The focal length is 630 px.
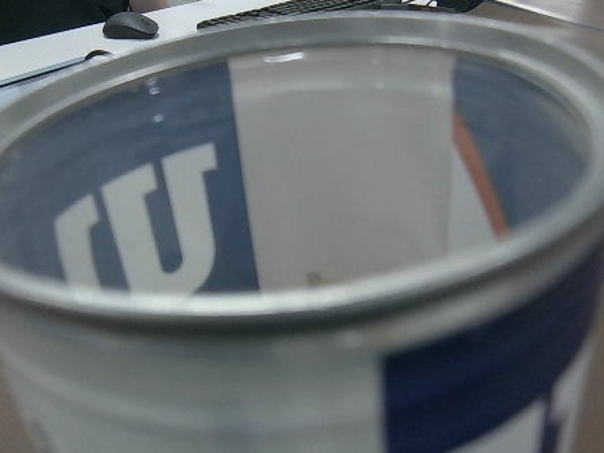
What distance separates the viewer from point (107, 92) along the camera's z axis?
146 mm

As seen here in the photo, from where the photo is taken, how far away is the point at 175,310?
7.4 centimetres

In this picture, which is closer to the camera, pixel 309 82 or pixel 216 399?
pixel 216 399

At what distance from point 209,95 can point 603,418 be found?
10.03 inches

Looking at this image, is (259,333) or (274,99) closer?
(259,333)

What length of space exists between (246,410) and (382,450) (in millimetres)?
21

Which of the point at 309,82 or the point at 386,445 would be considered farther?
the point at 309,82

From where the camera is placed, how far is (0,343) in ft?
0.284

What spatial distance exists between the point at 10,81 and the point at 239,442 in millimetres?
922

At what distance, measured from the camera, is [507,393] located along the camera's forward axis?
0.098 m

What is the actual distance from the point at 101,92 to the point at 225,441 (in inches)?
3.72

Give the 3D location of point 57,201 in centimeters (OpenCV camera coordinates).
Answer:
(-5.5, -0.6, 13.7)

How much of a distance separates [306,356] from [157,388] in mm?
20

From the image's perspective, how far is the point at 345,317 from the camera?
7.7 cm

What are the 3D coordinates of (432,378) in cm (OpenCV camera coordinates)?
(1.7, 2.0, 8.6)

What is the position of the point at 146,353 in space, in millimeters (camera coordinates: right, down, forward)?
(-19, 16, 76)

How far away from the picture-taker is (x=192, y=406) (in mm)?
80

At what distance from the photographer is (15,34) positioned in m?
1.323

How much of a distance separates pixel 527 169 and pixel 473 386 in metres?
0.118

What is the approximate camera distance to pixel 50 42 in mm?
1122

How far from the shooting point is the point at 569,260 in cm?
10.3
